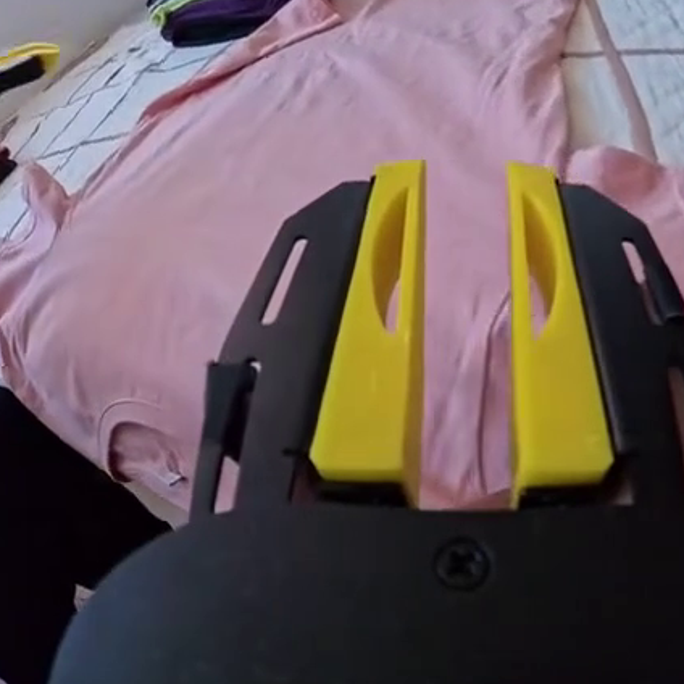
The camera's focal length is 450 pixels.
How far away from the viewer does point [479, 300] sit? Round it.
23 cm
depth of point [187, 70]
Round it.
64 cm
Find the distance between point [373, 439] and the camera. Round it.
7 cm
